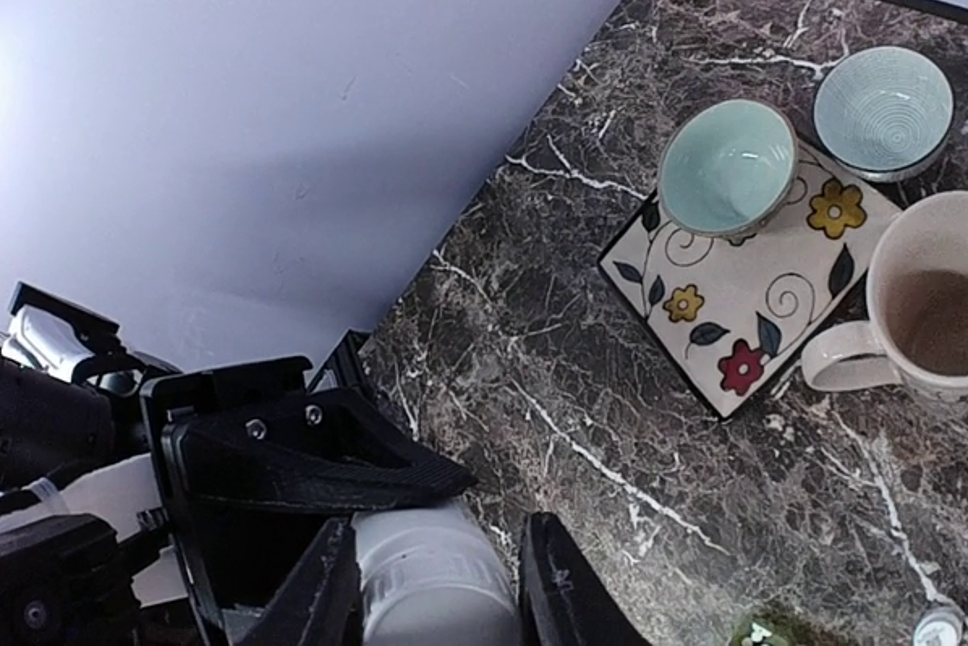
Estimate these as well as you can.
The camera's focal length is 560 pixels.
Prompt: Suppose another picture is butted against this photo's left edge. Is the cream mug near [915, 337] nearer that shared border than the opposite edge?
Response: no

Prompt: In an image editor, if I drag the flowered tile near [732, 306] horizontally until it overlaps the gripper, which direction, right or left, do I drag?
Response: left

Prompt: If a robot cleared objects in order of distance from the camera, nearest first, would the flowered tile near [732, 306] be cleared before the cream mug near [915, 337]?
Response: no

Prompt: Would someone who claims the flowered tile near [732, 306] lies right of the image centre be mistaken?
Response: no

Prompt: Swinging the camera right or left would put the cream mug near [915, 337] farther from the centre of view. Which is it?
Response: left

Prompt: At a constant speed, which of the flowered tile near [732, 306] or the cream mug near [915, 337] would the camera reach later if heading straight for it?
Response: the flowered tile

